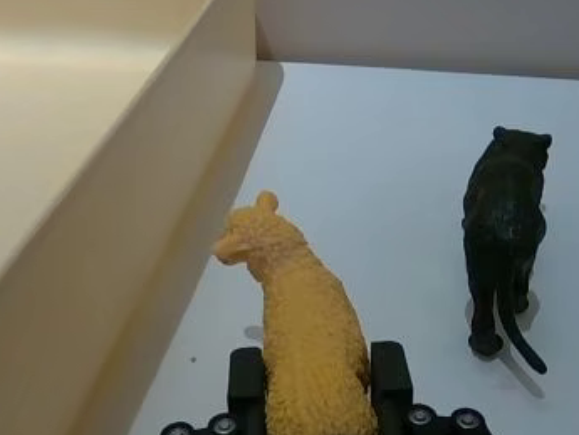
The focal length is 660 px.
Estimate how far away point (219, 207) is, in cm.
28.9
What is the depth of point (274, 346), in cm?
16.8
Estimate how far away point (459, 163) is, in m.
0.309
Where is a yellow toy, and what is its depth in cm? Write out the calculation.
Location: (304, 319)
Edges: (264, 361), (362, 333)
Size in the image = sqrt((362 - 264)^2 + (361 - 333)^2) = 102 px
Physical size ≈ 2.6 cm
Depth = focal length * physical size / size in the image = 660 * 2.6 / 102 = 16.8 cm
